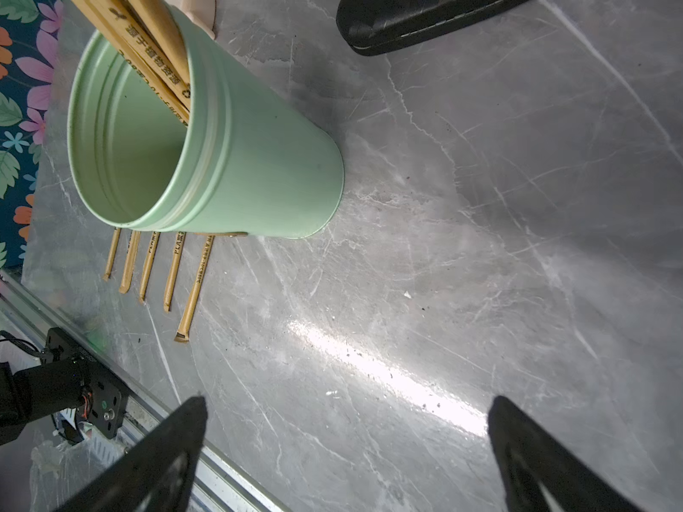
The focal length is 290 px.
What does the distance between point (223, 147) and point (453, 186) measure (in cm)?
17.0

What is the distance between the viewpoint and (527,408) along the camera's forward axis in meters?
0.208

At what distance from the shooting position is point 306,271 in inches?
10.92

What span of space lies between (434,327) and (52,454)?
0.629 metres

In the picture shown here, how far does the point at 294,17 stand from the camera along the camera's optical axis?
0.281 meters

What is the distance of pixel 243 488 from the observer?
0.310 m

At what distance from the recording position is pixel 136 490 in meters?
0.072

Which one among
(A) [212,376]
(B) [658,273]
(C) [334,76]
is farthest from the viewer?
(A) [212,376]

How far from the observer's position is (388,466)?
0.813 feet

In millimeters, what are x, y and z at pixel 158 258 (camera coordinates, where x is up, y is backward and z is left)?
(-2, -363, 233)

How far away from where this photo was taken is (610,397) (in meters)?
0.190

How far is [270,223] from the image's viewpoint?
207mm

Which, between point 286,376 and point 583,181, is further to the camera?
point 286,376

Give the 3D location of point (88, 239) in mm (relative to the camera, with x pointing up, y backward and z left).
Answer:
(24, -427, 382)

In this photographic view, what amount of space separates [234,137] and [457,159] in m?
0.167

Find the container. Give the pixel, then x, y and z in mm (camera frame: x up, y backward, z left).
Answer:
[226,163], at (43, -139, 56)

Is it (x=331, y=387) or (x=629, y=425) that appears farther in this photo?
(x=331, y=387)

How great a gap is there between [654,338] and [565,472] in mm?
188
